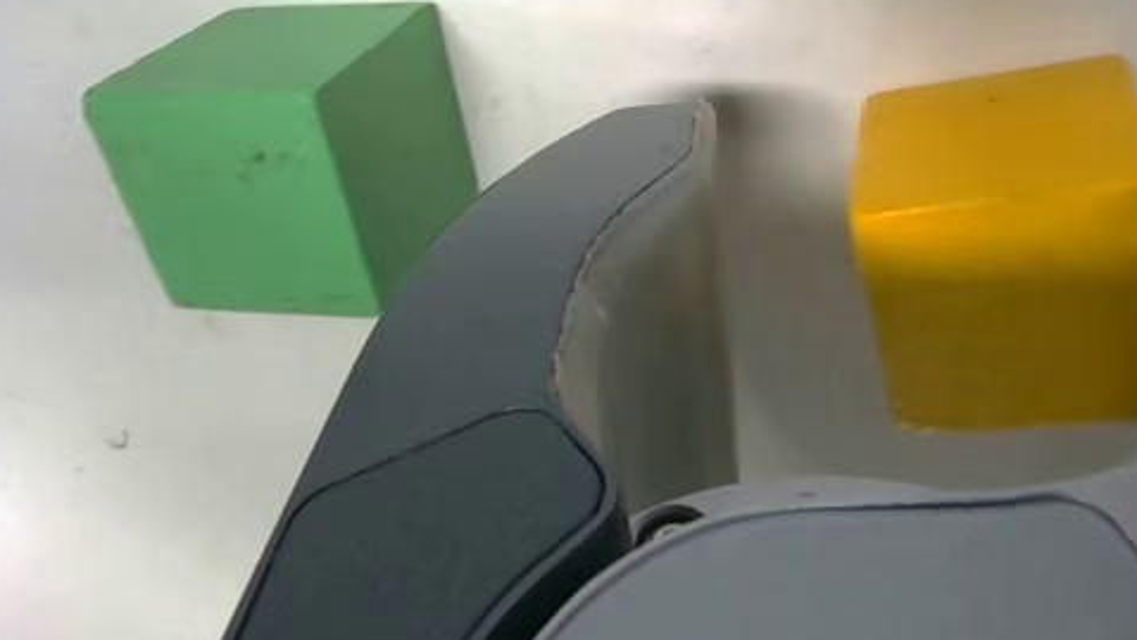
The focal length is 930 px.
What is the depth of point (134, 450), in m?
0.25
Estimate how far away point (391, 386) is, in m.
0.08
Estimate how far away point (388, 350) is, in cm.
8.4
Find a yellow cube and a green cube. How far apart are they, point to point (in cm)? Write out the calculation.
Yellow cube: pixel (1021, 255), depth ≈ 11.9 cm
Green cube: pixel (262, 174), depth ≈ 13.7 cm
Offset across the image ≈ 10.7 cm
Depth offset = 13.7 − 11.9 = 1.8 cm
Straight-line distance = √(offset across the image² + depth offset²) = √(10.7² + 1.8²) = 10.9 cm
